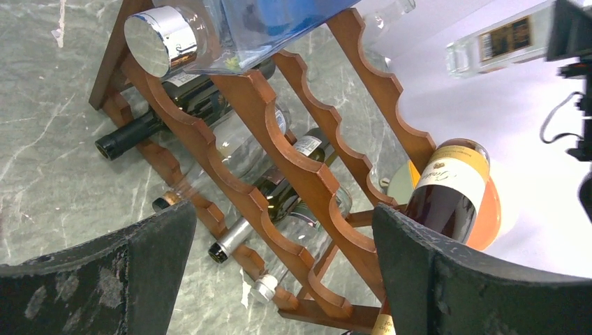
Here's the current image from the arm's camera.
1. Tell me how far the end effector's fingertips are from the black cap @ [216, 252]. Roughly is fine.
roughly 12 in
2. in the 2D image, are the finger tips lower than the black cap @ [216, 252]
no
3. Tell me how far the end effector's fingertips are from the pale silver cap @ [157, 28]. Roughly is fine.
roughly 4 in
